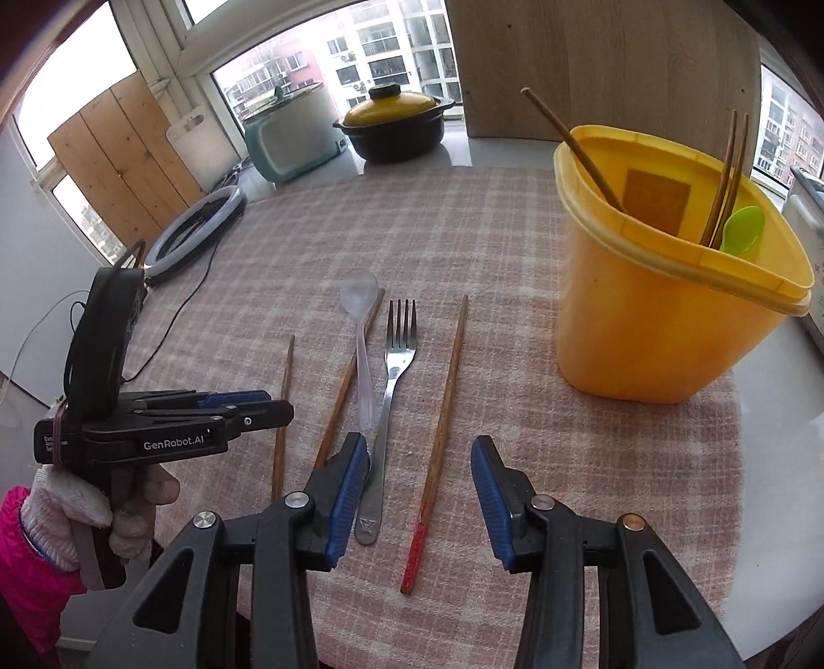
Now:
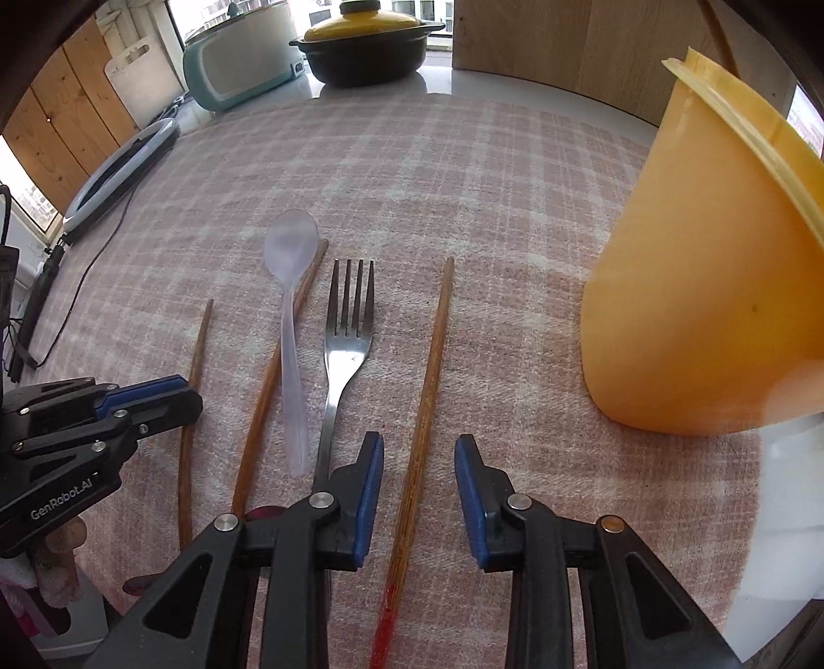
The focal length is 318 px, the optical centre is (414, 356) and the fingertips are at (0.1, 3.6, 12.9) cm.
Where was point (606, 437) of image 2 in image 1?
[578, 403]
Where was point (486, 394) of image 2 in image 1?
[489, 378]
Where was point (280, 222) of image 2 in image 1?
[350, 277]
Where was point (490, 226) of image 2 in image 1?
[493, 271]
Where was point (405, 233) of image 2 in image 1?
[436, 281]
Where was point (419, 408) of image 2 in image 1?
[445, 389]
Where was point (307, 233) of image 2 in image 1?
[369, 284]
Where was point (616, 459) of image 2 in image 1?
[587, 419]
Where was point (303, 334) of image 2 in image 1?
[371, 348]
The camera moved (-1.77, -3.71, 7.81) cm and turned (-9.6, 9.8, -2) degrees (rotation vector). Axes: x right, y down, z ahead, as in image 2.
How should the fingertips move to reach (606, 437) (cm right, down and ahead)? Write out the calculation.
Match in image 1: (578, 403)
Lens distortion: too large to triangulate
Depth by eye: about 12.7 cm
Right of the camera: about 9.1 cm
Down from the camera: about 3.8 cm
From the fingertips = (right, down, depth) - fingertips = (9.1, 3.8, 12.7) - (0.1, 3.6, 12.9) = (9.0, 0.2, -0.2) cm
Between the fingers? no
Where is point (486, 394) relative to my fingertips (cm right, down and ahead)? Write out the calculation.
Match in image 1: (489, 378)
Lens distortion: small
Without the rotation = (489, 378) rotated by (9.6, -9.8, 2) degrees = (433, 326)
Parallax in y = 326 - 394 = -68 px
Pixels from centre = 326 - 356 = -30 px
Depth = (focal length * move down - pixels from centre * move ahead) / parallax = (318 * (-3.71) - (-30) * 7.81) / (-68) = (-1179.78 - (-234.3)) / (-68) = -945.48 / (-68) = 13.9 cm
Right of the camera = (x - centre x) * depth / focal length = (486 - 414) * 13.9 / 318 = 3.1 cm
Down from the camera = (y - centre y) * depth / focal length = (394 - 356) * 13.9 / 318 = 1.7 cm
From the fingertips = (right, down, depth) - fingertips = (3.1, 1.7, 13.9) - (0.1, 3.6, 12.9) = (3.0, -1.9, 1.0) cm
Between the fingers? maybe
